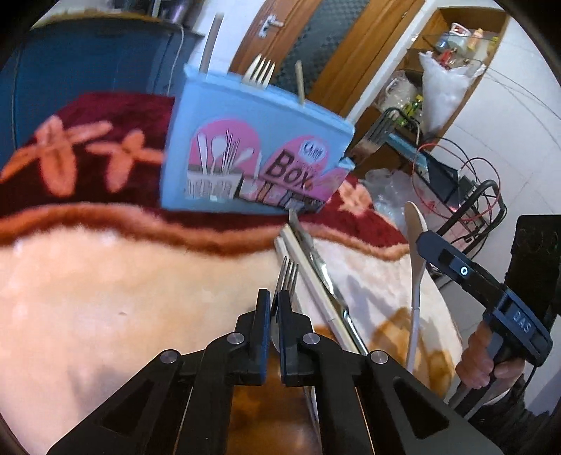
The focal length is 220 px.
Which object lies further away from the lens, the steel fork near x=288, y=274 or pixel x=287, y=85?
Pixel x=287, y=85 is farther.
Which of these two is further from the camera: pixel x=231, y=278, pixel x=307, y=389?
Pixel x=231, y=278 is farther.
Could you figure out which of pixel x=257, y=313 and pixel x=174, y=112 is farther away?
I'd go with pixel x=174, y=112.
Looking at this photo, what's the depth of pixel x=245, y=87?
Depth: 10.7 cm.
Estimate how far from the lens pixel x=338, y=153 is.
18.2 cm or so.
